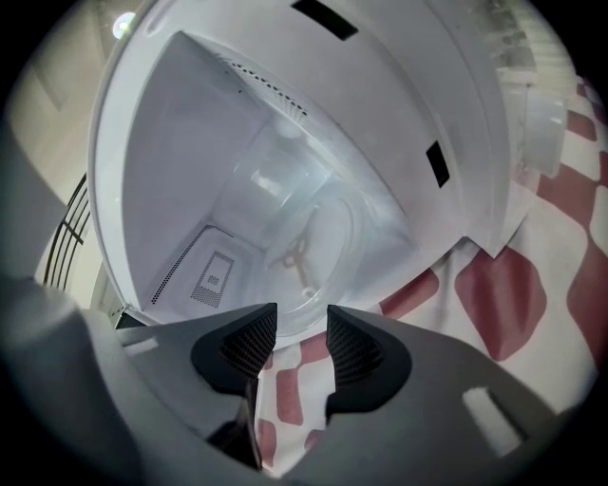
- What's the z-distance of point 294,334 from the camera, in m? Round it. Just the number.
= 0.16
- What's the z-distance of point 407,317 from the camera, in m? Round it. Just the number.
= 0.11
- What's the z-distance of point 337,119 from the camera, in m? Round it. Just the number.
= 0.04
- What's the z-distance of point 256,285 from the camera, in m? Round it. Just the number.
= 0.31
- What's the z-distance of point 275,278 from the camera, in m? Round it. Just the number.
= 0.27
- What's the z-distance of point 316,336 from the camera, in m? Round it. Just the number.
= 0.17
